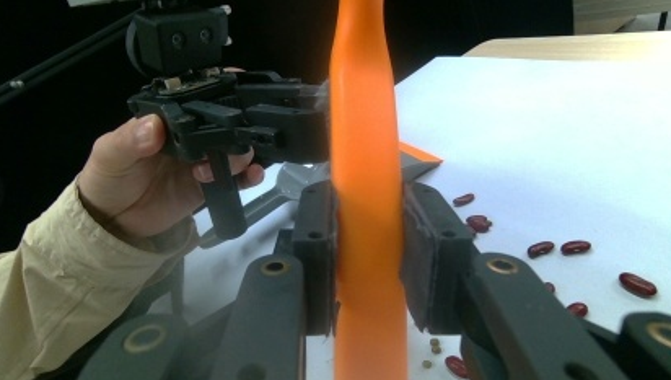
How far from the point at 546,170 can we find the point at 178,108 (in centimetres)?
26.6

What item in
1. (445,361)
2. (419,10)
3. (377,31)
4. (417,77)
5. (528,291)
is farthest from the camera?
(419,10)

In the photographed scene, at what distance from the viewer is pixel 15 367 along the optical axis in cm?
25.1

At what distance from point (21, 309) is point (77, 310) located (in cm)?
3.6

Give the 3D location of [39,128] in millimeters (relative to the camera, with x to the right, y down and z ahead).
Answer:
(-762, -160, 903)

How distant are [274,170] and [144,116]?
0.347 meters

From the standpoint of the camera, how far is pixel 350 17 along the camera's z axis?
97mm

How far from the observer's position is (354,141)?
9.1 cm

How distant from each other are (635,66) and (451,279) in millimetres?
387

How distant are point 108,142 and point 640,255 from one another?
298mm

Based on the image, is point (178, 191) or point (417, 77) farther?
point (417, 77)

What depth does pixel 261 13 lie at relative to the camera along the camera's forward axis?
3.210ft

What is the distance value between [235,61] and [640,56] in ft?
2.977

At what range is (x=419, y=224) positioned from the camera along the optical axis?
82mm

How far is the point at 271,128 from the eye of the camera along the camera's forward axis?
0.156 metres

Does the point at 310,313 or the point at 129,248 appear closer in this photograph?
the point at 310,313

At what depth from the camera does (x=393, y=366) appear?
3.83 inches

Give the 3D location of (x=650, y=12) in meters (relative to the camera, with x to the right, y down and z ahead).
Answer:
(1.058, -0.596, 1.183)

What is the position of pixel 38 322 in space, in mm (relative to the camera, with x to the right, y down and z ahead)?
(-204, 91, 241)

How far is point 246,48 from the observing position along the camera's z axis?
99.9 centimetres

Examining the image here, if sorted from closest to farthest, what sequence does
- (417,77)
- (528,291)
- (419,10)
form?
1. (528,291)
2. (417,77)
3. (419,10)

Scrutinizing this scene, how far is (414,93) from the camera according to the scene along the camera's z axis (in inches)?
20.68

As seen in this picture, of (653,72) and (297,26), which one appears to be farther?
(297,26)
